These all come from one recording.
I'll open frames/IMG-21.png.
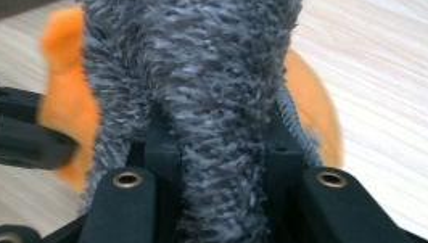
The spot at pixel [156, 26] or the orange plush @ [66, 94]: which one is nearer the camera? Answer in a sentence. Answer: Of the orange plush @ [66, 94] and the spot at pixel [156, 26], the one nearer the lens is the spot at pixel [156, 26].
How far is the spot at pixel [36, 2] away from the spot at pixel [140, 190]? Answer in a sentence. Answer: Measured in 3D, the distance from the spot at pixel [36, 2] to the spot at pixel [140, 190] is 26.9 centimetres.
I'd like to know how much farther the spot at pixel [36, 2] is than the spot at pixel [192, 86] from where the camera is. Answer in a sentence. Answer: The spot at pixel [36, 2] is more remote from the camera than the spot at pixel [192, 86] by 19.8 centimetres.
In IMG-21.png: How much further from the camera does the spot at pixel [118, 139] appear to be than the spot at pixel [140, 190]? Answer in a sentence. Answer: The depth gap between the spot at pixel [140, 190] and the farther spot at pixel [118, 139] is 2.5 centimetres.
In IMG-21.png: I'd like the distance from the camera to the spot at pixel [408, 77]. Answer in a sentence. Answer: Along the camera's viewing axis, the spot at pixel [408, 77] is 28.0 centimetres out.
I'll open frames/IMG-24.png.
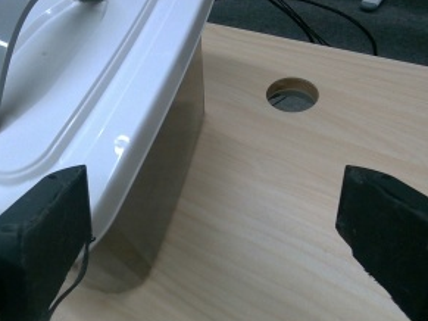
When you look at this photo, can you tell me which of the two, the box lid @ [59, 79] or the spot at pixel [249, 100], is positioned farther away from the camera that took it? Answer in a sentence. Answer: As for the box lid @ [59, 79] and the spot at pixel [249, 100], the farther away is the spot at pixel [249, 100].
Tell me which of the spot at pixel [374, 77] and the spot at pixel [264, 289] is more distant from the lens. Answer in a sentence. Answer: Between the spot at pixel [374, 77] and the spot at pixel [264, 289], the more distant from the lens is the spot at pixel [374, 77].
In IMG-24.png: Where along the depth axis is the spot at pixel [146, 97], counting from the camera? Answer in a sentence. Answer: The camera sees the spot at pixel [146, 97] at a depth of 14.7 centimetres.
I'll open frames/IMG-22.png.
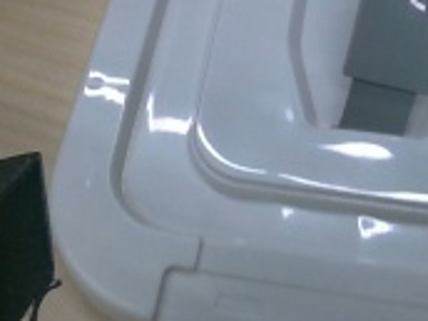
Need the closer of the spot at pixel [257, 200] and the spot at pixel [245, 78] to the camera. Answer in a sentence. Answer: Between the spot at pixel [257, 200] and the spot at pixel [245, 78], the one that comes first in depth is the spot at pixel [257, 200].
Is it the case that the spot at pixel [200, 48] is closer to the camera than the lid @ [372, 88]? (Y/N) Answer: N
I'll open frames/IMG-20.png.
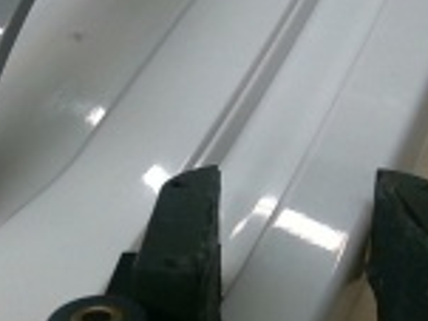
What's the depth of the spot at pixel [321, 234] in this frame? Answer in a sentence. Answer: The camera's distance to the spot at pixel [321, 234] comes out to 9.8 centimetres.
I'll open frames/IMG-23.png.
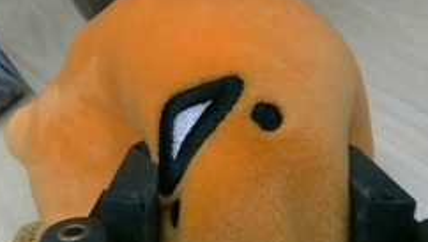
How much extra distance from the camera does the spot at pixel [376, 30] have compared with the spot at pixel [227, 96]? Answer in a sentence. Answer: Measured from the camera, the spot at pixel [376, 30] sits behind the spot at pixel [227, 96] by 18.4 centimetres.
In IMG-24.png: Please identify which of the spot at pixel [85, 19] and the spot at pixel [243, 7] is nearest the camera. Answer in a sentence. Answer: Between the spot at pixel [85, 19] and the spot at pixel [243, 7], the one more in the foreground is the spot at pixel [85, 19].
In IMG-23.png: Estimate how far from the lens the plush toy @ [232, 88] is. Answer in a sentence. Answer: The distance between the lens and the plush toy @ [232, 88] is 7.9 centimetres.
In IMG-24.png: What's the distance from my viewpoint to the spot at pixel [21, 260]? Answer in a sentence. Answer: The spot at pixel [21, 260] lies at roughly 5.8 centimetres from the camera.
